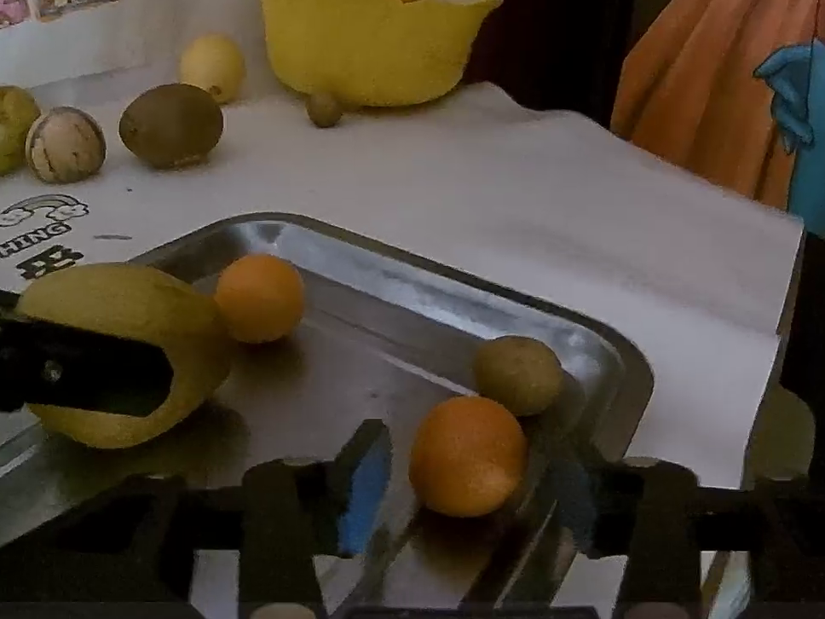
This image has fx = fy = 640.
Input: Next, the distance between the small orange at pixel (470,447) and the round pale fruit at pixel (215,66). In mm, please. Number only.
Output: 400
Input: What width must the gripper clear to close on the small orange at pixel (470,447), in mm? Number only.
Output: 30
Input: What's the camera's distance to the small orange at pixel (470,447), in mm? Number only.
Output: 158
